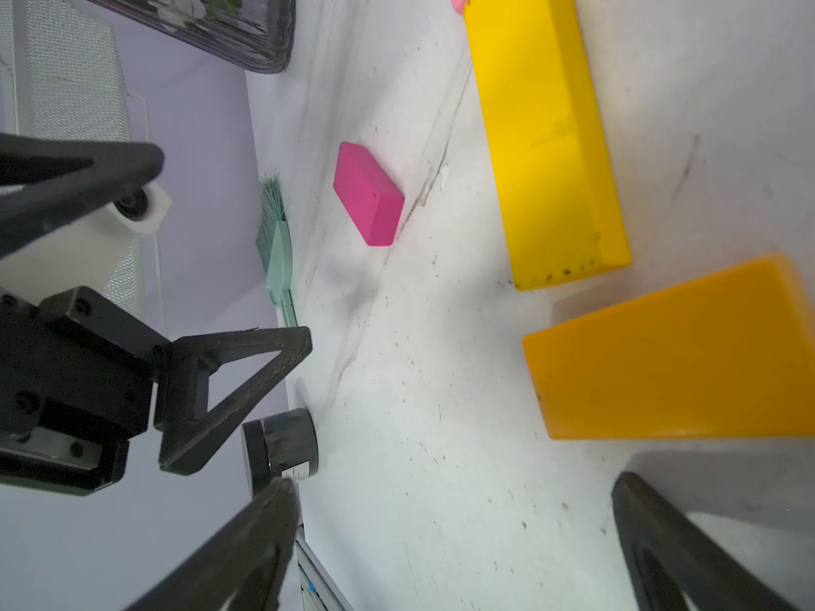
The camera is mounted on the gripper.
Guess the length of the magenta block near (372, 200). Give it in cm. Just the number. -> 6.2
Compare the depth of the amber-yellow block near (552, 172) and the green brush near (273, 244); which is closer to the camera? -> amber-yellow block
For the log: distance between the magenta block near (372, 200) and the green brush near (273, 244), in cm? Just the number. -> 27.8
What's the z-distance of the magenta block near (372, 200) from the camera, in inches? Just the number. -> 6.9
